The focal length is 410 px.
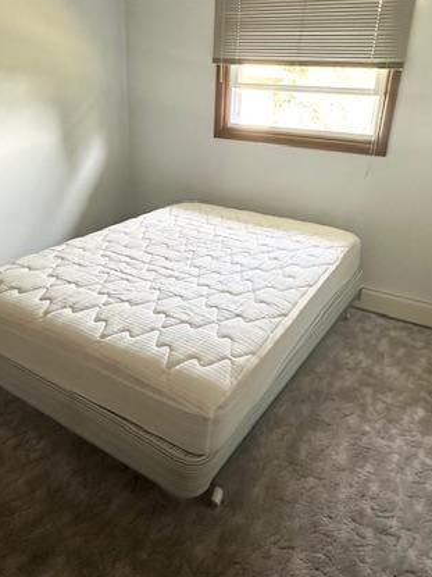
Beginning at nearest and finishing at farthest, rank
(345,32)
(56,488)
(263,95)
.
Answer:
1. (56,488)
2. (345,32)
3. (263,95)

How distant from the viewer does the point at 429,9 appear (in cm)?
205

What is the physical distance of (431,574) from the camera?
1.32 m

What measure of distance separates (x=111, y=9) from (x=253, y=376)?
9.37ft

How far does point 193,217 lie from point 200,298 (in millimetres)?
1123

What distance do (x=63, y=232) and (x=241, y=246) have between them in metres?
1.49

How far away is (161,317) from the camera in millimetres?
1545

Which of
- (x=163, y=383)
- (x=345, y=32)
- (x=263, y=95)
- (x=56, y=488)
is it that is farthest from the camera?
(x=263, y=95)

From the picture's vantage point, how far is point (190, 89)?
288cm

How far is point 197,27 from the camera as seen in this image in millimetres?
2693

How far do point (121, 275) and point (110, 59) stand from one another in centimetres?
201

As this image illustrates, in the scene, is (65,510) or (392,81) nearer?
(65,510)

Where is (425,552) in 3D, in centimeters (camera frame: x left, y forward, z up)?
(-67, 138, -83)

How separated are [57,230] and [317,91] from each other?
6.62 ft

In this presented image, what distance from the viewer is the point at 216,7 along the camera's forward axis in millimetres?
2558

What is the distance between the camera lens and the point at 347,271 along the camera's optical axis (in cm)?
234

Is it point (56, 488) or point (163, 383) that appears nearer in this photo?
point (163, 383)

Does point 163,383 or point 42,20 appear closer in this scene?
point 163,383

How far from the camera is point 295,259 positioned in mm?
2110

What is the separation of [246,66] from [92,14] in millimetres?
1122

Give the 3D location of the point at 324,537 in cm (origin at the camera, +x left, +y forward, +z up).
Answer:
(-35, 141, -81)

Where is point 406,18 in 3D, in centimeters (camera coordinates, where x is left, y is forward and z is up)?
(-102, 209, 145)

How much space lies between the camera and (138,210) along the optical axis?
3.57m
